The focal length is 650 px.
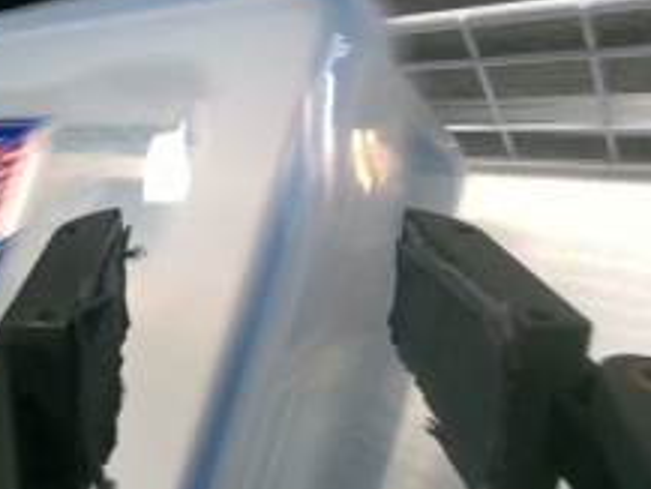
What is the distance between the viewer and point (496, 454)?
0.260 ft

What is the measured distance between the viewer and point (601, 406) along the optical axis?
0.070 m

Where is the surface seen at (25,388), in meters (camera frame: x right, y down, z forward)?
(-0.032, 0.015, 0.065)

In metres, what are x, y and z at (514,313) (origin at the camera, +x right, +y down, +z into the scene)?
(0.020, 0.007, 0.076)

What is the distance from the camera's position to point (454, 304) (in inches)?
3.36

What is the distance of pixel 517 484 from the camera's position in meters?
0.080

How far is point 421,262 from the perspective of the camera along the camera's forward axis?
0.309 ft

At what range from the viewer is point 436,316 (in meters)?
0.090

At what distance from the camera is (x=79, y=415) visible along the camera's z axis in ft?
0.223

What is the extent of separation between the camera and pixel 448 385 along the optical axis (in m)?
0.089

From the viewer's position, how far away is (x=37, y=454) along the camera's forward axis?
0.067m

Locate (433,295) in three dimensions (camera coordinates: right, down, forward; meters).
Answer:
(0.014, 0.007, 0.091)
